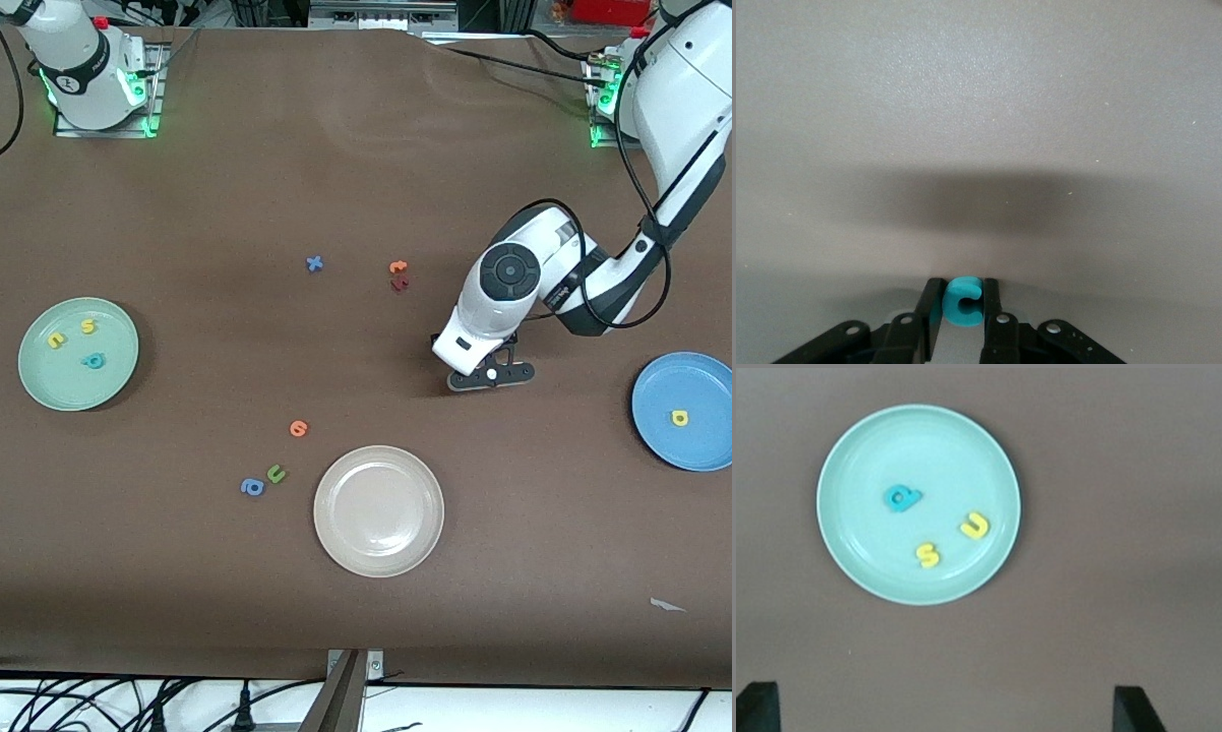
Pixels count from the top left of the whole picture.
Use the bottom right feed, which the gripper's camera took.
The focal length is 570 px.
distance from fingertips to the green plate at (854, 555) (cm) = 43
